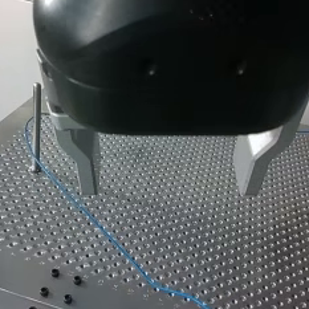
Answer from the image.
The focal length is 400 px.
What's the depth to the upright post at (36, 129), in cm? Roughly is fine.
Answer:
Close to 63 cm.
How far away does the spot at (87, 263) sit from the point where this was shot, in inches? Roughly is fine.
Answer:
I'd estimate 21 in.
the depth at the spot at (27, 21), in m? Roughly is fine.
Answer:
The camera is 1.54 m from the spot at (27, 21).
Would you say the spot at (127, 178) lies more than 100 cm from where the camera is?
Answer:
No.
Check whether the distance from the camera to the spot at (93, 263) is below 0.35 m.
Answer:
No.
